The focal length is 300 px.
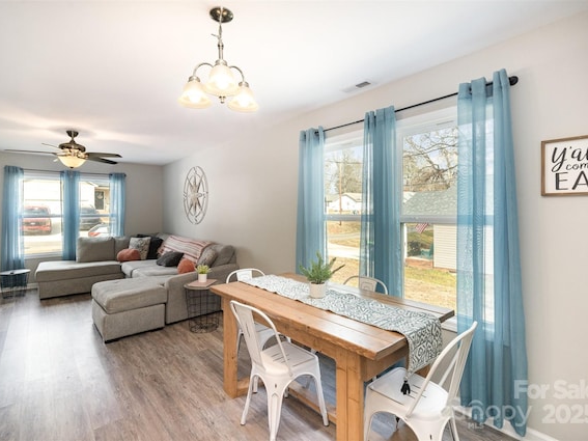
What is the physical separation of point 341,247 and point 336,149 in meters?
1.03

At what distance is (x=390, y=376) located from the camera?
1.76m

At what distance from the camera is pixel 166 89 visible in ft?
8.69

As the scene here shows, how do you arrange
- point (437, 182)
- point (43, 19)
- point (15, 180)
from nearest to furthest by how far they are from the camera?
point (43, 19)
point (437, 182)
point (15, 180)

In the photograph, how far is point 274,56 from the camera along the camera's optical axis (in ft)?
6.94

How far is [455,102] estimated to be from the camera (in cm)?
218

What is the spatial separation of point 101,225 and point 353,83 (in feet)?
19.7

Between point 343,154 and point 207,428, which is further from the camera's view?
point 343,154

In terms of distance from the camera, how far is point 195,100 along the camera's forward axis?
5.38 ft

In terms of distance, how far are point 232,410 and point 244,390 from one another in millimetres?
208

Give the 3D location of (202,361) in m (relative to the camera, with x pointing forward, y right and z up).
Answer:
(2.86, -0.88, -1.36)

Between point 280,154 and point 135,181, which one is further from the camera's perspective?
point 135,181

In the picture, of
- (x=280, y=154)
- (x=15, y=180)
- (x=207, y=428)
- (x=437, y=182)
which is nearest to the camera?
(x=207, y=428)

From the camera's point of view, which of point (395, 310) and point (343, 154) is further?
point (343, 154)

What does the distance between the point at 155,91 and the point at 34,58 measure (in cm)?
84

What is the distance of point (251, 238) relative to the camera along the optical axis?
4.18 metres

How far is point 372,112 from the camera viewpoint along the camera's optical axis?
8.53 ft

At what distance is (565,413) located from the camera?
69.2 inches

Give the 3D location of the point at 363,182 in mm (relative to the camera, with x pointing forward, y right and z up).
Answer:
(2649, 616, 341)

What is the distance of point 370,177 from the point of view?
2.60m

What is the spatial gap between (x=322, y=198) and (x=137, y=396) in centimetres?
235

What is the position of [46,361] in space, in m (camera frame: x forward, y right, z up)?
(2.82, -2.38, -1.35)

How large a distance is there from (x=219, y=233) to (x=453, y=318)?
143 inches
